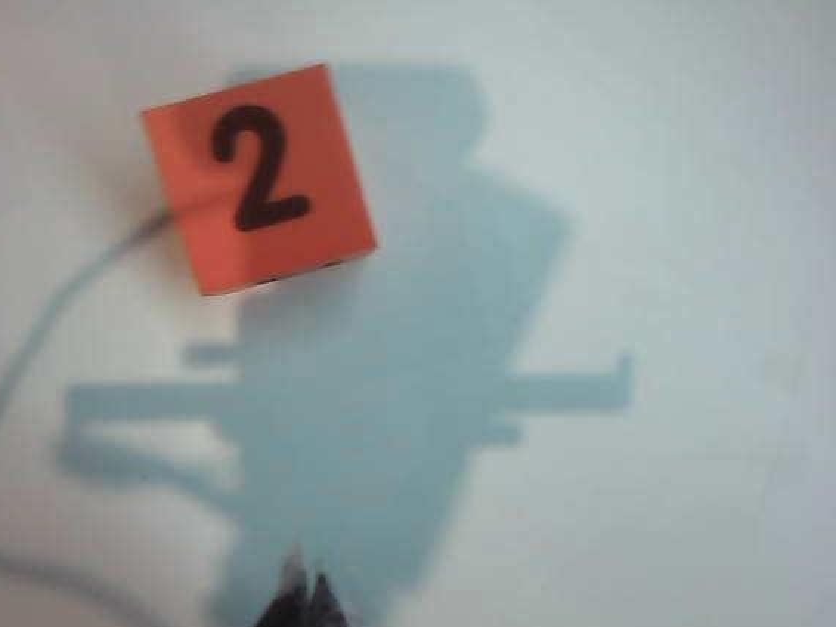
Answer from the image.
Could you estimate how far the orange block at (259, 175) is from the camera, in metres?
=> Around 0.177 meters
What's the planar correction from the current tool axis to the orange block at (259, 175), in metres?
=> 0.023 meters to the left, then 0.023 meters up
